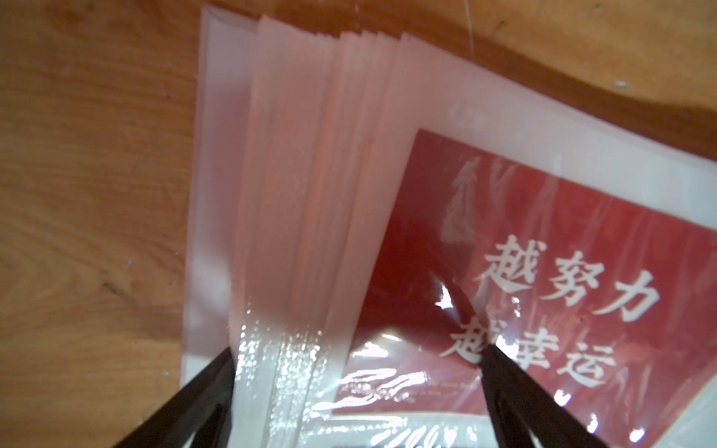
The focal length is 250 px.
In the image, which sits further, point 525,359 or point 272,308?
point 525,359

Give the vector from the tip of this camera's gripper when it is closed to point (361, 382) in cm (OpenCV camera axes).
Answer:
(0.1, 0.8, 0.1)

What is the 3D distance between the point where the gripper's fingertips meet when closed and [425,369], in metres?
0.03

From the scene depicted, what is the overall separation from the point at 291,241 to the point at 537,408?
8.2cm

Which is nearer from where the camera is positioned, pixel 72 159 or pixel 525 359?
pixel 72 159

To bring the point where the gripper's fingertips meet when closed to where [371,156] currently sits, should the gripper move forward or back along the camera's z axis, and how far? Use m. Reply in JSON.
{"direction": "back", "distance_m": 0.019}

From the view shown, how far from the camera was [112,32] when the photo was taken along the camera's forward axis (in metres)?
0.06

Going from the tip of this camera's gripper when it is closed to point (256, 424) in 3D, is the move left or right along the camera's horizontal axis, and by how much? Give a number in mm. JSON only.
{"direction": "left", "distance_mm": 39}

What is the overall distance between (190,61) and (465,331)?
0.12 m

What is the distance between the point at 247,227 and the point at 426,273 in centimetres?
6.1

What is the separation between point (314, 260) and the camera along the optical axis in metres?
0.08

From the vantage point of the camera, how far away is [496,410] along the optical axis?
8.7cm

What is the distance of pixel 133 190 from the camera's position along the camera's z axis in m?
0.07

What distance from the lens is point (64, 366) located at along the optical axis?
8.8 cm

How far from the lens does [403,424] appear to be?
108 millimetres

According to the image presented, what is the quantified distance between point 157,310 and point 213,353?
0.98 inches

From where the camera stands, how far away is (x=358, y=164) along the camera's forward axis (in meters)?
0.08

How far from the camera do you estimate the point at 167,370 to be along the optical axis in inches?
3.73

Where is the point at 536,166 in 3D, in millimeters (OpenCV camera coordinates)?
(59, -17, 84)

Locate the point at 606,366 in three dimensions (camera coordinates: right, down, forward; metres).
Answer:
(0.113, 0.063, 0.114)

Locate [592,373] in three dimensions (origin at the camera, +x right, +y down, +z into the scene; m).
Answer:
(0.106, 0.066, 0.114)

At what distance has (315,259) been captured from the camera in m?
0.08

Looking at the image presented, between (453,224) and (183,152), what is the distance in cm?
8.7
